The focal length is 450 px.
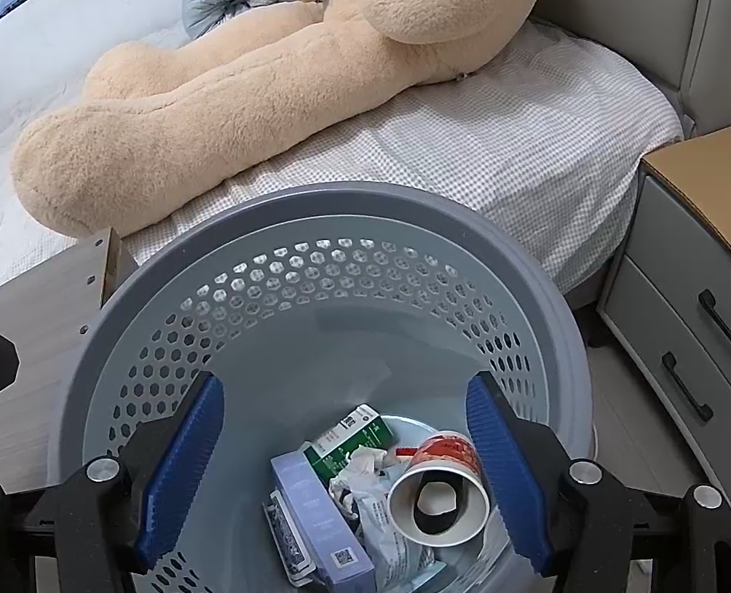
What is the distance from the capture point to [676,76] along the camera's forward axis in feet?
1.674

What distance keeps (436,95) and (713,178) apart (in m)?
0.405

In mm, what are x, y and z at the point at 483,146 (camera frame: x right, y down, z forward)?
(140, -175, 493)

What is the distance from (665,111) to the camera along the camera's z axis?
0.493 metres

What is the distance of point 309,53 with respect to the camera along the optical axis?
0.487 metres

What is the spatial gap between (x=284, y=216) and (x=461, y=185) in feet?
0.876

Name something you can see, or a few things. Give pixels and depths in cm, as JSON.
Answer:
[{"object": "pale blue box", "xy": [319, 532], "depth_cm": 29.9}, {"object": "card deck", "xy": [285, 539], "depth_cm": 33.3}, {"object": "red paper cup", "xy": [441, 492], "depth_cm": 31.6}, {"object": "grey perforated basket", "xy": [123, 335], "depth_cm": 24.5}]

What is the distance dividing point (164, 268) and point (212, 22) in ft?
3.147

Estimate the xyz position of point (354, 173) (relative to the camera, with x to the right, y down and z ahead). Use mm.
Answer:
(-12, -139, 493)

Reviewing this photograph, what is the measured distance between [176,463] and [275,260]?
22.0 cm

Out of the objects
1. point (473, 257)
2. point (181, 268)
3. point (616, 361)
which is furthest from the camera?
point (616, 361)

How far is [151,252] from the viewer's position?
1.571ft

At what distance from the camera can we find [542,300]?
0.179 m

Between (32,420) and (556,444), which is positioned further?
(32,420)

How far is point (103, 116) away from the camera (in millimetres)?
402

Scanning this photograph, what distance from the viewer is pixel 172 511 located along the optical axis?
0.076 metres

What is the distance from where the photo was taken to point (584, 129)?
48.7 cm

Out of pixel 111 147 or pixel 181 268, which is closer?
pixel 181 268
